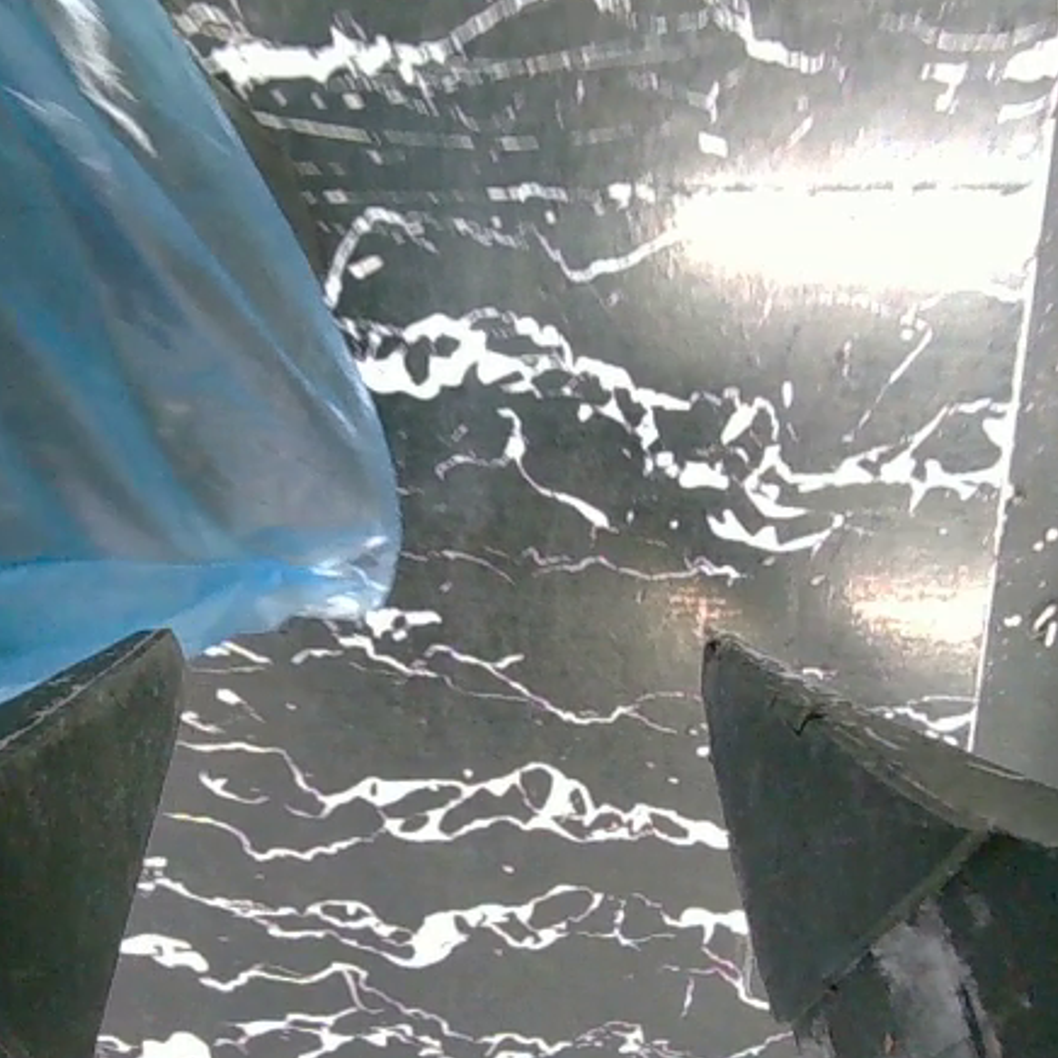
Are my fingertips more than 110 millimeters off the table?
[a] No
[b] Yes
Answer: b
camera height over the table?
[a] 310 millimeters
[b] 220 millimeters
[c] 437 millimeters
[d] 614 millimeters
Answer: a
